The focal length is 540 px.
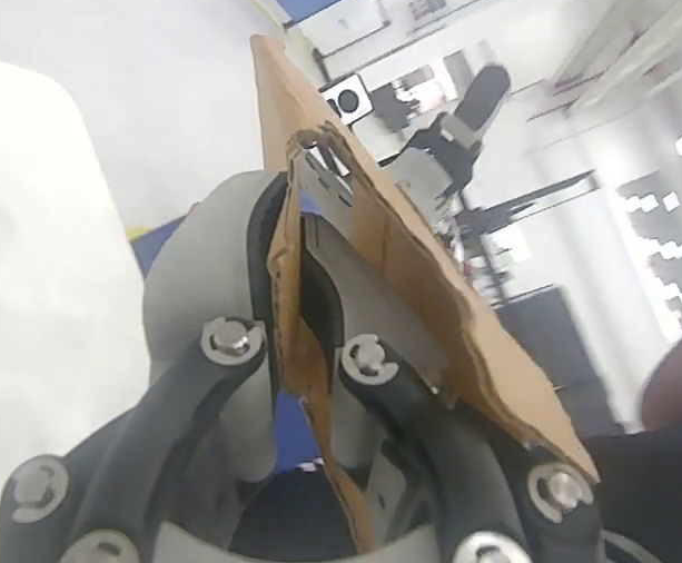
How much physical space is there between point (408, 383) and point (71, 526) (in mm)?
53

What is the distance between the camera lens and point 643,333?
249.79 inches

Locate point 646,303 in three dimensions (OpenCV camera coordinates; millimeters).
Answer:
(3506, 243, 6357)

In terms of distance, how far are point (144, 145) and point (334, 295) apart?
7.311ft

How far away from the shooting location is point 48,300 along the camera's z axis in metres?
0.491

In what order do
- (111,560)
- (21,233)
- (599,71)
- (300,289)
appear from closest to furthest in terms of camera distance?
(111,560), (300,289), (21,233), (599,71)

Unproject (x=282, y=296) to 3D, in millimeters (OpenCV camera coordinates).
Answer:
(-12, 3, 110)

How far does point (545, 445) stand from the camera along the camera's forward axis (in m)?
0.087

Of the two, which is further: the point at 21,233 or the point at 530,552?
the point at 21,233

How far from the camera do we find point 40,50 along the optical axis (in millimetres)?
1665

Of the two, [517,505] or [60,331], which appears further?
[60,331]

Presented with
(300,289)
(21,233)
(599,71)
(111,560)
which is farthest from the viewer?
(599,71)

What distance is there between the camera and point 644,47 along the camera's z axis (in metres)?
6.141

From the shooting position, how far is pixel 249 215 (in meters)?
0.116

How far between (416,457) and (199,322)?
0.149ft

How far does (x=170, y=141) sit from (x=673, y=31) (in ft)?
19.693

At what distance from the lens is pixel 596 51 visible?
6815 millimetres

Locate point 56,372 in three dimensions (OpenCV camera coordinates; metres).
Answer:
(-0.260, 0.084, 0.476)

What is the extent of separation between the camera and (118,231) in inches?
24.87

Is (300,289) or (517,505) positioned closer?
(517,505)

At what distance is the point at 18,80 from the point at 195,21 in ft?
9.885

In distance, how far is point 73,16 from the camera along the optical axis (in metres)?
1.917

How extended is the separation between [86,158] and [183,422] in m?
0.635
